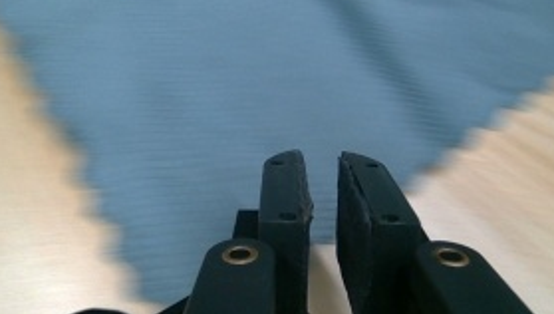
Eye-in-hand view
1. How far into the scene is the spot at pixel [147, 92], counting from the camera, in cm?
About 14.9 centimeters.
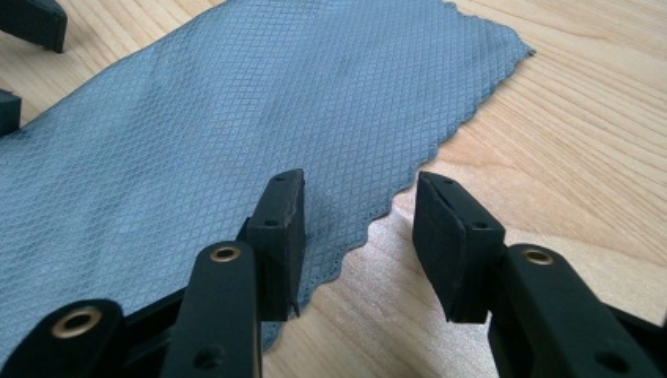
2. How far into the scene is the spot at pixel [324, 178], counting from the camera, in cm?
About 12.1 centimeters.
